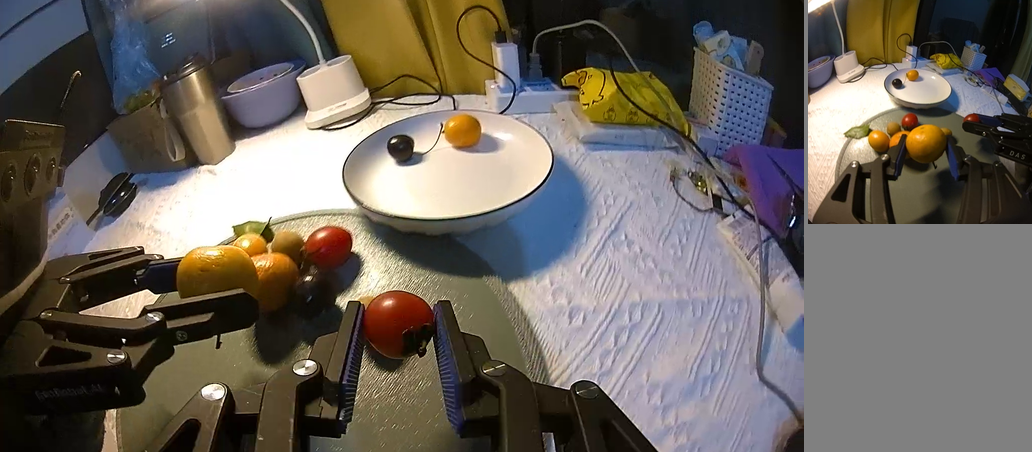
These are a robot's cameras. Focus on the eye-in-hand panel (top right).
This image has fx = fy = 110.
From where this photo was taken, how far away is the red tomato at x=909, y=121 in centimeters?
approximately 17.8 cm
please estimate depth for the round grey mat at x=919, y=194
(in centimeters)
approximately 11.8 cm
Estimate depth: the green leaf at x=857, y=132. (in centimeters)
approximately 16.9 cm
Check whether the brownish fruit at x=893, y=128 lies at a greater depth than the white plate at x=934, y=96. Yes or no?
no
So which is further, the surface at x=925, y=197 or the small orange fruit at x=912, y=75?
the small orange fruit at x=912, y=75
